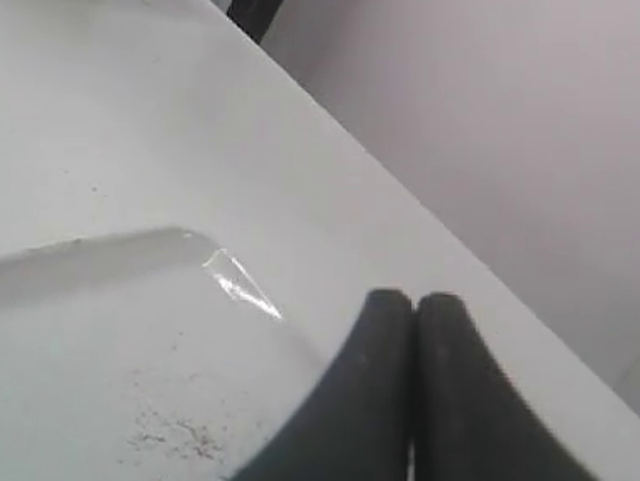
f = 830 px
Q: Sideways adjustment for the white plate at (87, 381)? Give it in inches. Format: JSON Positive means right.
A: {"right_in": -5.4}
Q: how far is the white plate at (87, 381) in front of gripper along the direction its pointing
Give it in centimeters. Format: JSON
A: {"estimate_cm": 20.1}
